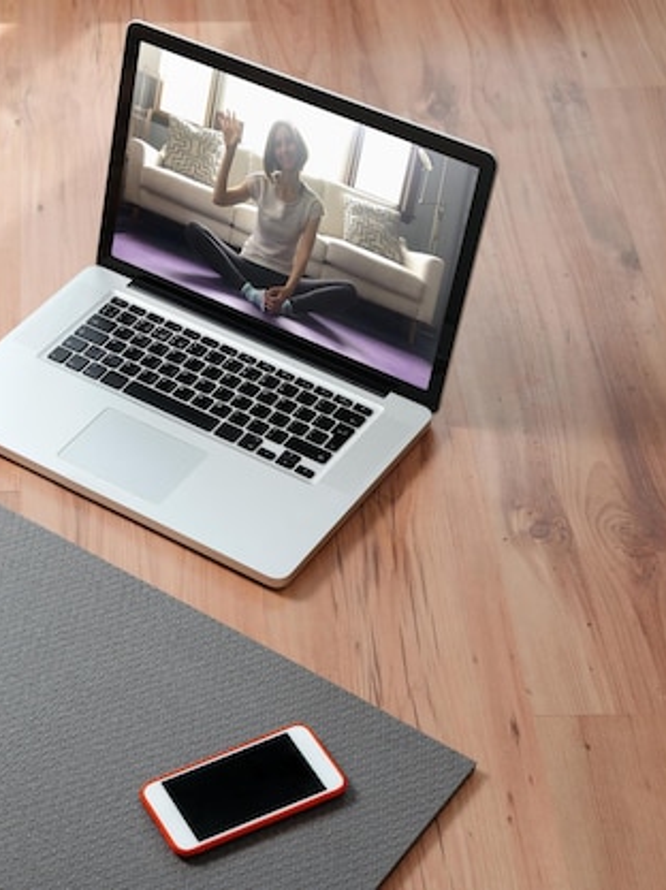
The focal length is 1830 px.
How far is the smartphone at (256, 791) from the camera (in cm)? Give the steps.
Edges: (156, 827), (331, 754)
Real size parallel to the image plane ≈ 13.9 cm
Apparent size = √((331 - 156)² + (827 - 754)²) = 190 px
Depth = focal length × real size / apparent size = 1830 × 13.9 / 190 = 133.9 cm
